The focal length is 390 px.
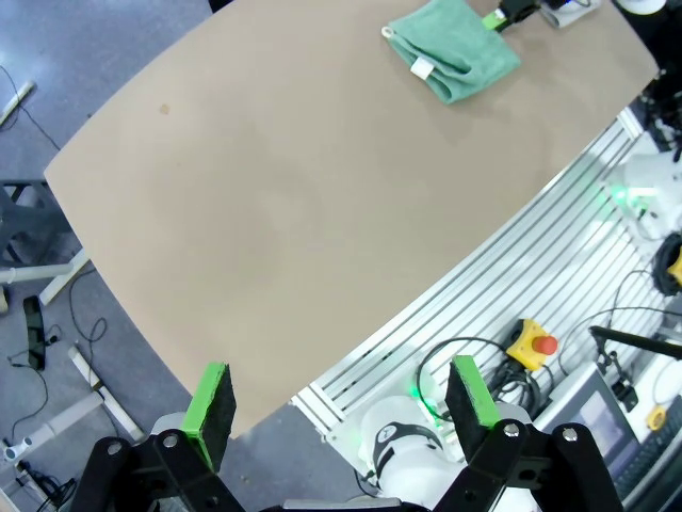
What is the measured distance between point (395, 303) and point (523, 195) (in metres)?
0.280

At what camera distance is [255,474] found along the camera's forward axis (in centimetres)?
148.8

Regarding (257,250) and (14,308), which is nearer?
(257,250)

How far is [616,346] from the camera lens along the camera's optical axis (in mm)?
747

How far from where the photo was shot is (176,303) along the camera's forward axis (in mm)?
573

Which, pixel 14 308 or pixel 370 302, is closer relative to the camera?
pixel 370 302

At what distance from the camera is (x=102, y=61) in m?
1.395

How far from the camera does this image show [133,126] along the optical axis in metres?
0.559

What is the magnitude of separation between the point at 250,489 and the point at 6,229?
1.468 m

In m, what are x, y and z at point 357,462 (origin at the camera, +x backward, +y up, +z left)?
(-0.710, -0.397, -0.036)

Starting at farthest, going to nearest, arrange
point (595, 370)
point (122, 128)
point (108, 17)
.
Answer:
1. point (108, 17)
2. point (595, 370)
3. point (122, 128)

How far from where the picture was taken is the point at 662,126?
144.3 centimetres

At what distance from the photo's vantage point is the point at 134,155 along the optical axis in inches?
22.08

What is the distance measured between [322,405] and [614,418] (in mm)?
688

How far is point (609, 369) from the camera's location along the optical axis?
748 mm

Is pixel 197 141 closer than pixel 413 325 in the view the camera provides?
Yes

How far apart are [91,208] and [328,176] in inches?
16.11

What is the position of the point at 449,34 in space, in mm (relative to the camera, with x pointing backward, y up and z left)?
(-568, 396, -189)

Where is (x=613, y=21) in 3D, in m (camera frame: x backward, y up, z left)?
(-0.583, 0.545, -0.615)

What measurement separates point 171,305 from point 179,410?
3.663ft

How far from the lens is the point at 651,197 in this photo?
25.73 inches

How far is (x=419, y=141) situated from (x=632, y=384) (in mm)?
780

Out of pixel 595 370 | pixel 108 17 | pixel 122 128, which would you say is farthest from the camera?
pixel 108 17
